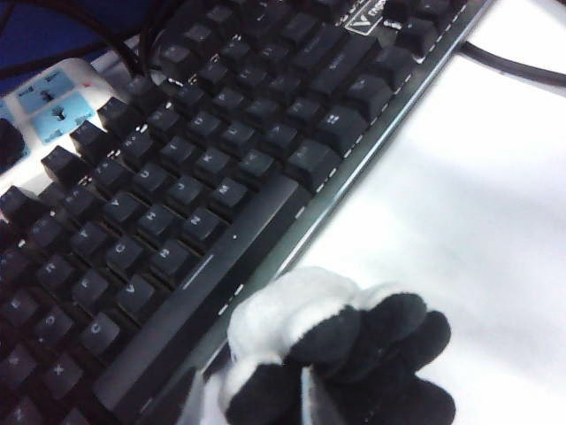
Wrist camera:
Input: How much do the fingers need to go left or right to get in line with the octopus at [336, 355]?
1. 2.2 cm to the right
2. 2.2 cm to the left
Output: 1
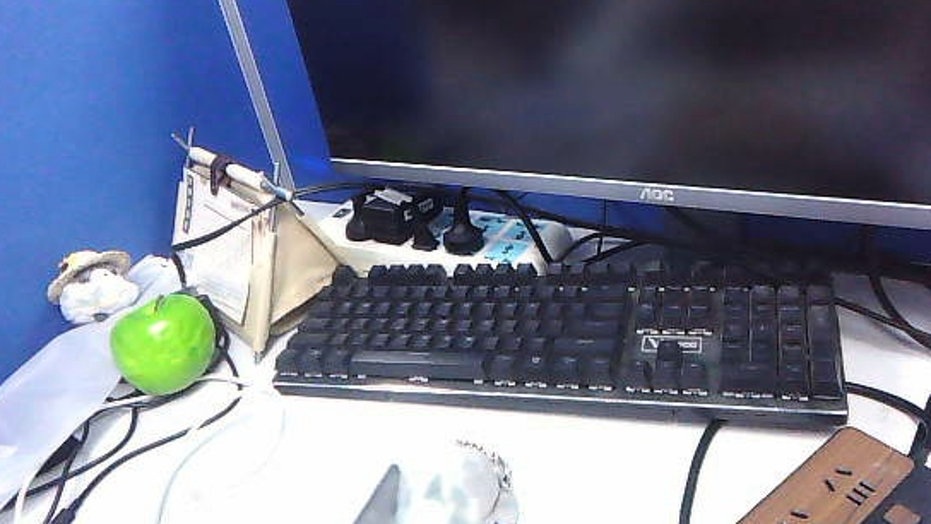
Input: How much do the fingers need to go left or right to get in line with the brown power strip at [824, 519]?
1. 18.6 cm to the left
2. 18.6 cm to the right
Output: 2
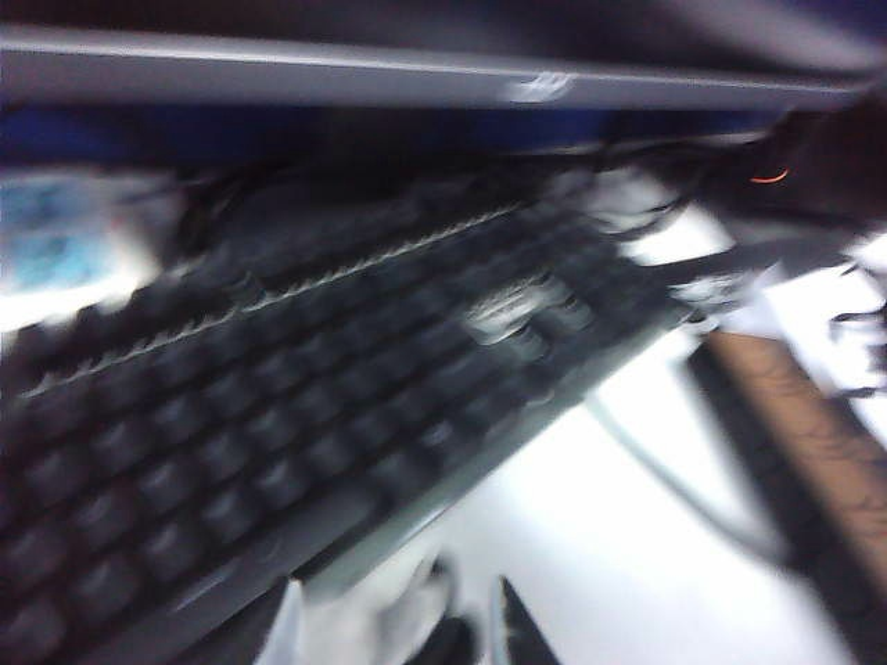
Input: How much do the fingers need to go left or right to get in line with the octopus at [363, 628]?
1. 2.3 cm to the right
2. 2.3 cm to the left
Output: 2
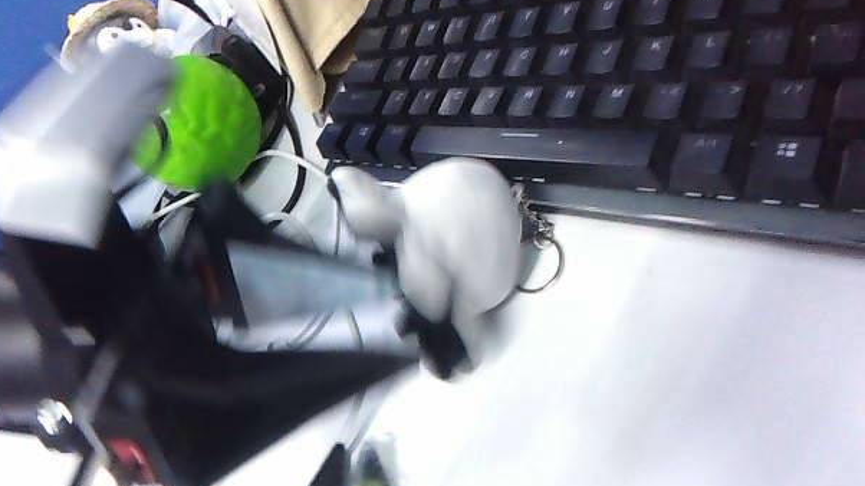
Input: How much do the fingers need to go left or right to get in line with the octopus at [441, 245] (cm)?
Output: 1.6 cm to the right.
